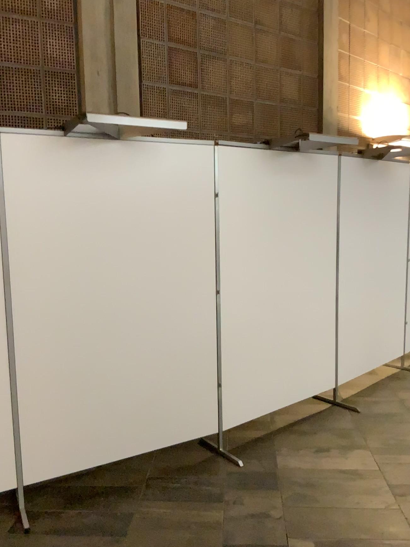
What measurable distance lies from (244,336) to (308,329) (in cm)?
67

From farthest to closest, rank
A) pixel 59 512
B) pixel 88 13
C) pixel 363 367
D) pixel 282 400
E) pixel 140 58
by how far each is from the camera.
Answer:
1. pixel 363 367
2. pixel 282 400
3. pixel 140 58
4. pixel 88 13
5. pixel 59 512

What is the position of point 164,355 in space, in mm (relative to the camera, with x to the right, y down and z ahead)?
(-243, 486, 3016)

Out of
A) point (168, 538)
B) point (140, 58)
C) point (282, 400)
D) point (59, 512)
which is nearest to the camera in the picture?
point (168, 538)

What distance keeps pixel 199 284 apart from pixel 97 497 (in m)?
1.32

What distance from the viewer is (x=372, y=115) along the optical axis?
181 inches

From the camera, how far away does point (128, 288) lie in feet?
9.37

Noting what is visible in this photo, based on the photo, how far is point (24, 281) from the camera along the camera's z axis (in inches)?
101

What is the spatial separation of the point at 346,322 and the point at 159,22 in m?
2.58

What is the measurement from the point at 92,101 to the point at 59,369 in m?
1.51

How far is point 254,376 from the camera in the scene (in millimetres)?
3435

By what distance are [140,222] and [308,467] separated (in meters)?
1.76

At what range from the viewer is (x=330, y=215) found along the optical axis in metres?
3.84

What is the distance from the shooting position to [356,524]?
250 centimetres

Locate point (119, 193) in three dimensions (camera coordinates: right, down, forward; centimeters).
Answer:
(-47, -43, 276)

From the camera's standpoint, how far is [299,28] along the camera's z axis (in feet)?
12.7

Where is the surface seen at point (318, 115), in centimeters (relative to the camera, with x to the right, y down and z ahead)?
(91, -127, 410)

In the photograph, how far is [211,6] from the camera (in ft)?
11.0

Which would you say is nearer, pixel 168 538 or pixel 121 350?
pixel 168 538

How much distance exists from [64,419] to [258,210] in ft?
5.68

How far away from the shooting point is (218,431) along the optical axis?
3.29 metres

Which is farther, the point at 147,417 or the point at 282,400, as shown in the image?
the point at 282,400

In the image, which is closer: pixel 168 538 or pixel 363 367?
pixel 168 538
